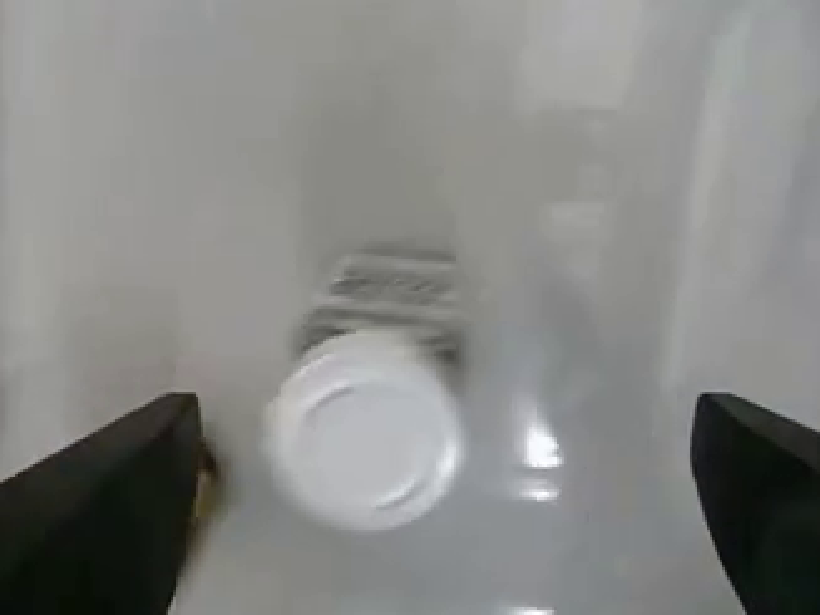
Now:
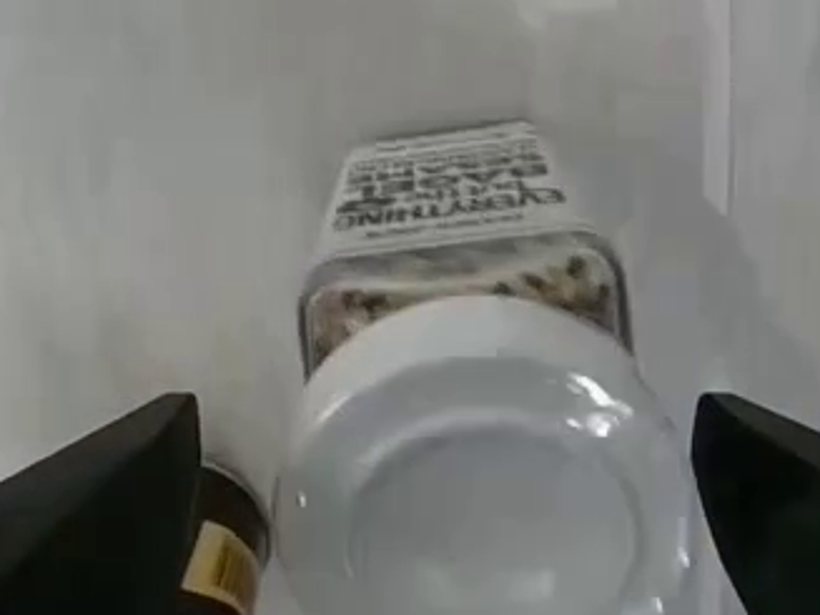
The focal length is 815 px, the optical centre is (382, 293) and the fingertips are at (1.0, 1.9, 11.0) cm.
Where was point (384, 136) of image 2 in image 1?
[367, 249]
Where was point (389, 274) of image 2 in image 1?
[350, 321]
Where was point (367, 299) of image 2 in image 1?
[334, 330]
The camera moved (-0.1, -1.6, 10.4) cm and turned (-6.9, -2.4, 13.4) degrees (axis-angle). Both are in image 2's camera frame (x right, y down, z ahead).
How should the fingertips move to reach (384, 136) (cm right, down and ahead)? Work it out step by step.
In image 1: (367, 249)
Lens distortion: small, but the shift is too small to rely on once the turn is undone
Depth by eye ~ 17.8 cm
Right of the camera = (x - centre x) * depth / focal length = (384 - 382) * 17.8 / 815 = 0.0 cm
Down from the camera = (y - centre y) * depth / focal length = (136 - 293) * 17.8 / 815 = -3.4 cm
From the fingertips = (right, down, depth) - fingertips = (0.0, -3.4, 17.8) - (1.0, 1.9, 11.0) = (-1.0, -5.3, 6.8) cm
Would closing now pinch that exact spot? no
